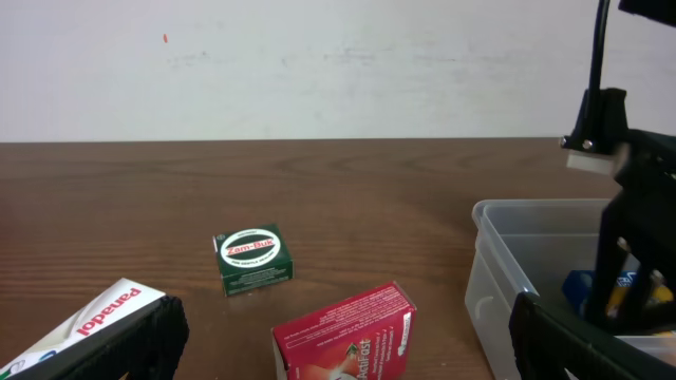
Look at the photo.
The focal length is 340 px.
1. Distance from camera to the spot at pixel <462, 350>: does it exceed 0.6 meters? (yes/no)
no
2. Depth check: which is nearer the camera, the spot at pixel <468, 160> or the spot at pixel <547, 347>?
the spot at pixel <547, 347>
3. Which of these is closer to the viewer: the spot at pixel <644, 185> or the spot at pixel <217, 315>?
the spot at pixel <644, 185>
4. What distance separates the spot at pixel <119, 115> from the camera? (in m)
0.570 meters
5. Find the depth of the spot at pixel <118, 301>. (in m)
0.269 meters
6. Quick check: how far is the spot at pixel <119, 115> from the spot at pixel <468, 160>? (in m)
0.584 meters
